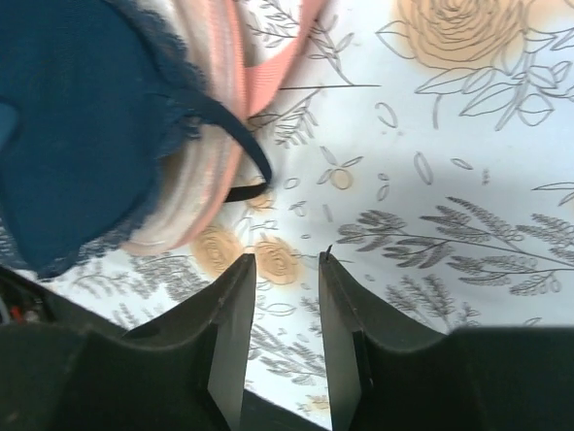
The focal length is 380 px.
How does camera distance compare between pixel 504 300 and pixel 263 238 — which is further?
pixel 263 238

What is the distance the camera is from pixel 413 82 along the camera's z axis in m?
0.134

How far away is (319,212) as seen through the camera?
177 millimetres

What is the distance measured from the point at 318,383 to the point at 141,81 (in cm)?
18.7

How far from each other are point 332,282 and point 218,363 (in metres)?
0.046

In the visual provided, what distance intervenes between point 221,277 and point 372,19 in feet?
0.334

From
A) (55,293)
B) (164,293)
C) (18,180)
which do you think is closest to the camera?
(18,180)

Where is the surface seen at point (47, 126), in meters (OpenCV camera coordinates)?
(-0.115, -0.042, 0.181)

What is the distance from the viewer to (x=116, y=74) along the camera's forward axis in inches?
5.98

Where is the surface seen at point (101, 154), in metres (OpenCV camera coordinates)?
(-0.083, -0.027, 0.169)

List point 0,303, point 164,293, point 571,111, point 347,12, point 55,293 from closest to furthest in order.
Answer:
point 571,111 → point 347,12 → point 164,293 → point 55,293 → point 0,303

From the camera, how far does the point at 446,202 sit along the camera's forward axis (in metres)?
0.145

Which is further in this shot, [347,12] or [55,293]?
[55,293]

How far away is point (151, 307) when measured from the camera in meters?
0.291

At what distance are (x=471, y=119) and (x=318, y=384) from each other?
0.171 m

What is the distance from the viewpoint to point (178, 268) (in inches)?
9.94

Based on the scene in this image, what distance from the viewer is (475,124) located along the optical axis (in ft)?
0.424

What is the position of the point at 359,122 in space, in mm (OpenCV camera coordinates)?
(29, -36, 150)

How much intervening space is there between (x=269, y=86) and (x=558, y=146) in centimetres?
10.2

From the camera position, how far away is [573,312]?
0.448 ft

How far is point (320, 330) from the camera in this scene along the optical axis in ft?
0.680

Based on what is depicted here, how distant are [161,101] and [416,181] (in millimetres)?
101

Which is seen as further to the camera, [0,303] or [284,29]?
[0,303]
